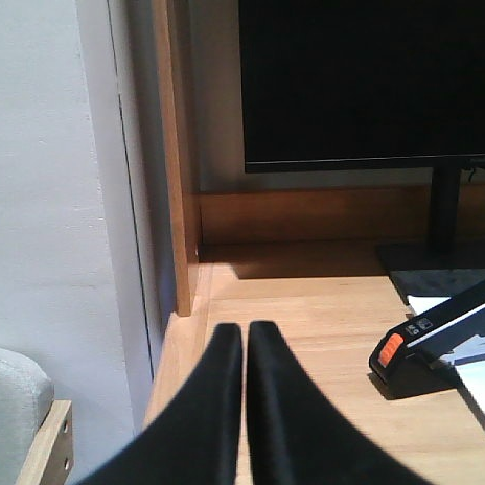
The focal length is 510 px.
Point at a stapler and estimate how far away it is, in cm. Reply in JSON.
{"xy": [415, 360], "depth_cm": 44.8}
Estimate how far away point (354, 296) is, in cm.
62.1
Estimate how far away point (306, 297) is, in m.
0.62
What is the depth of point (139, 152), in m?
0.68
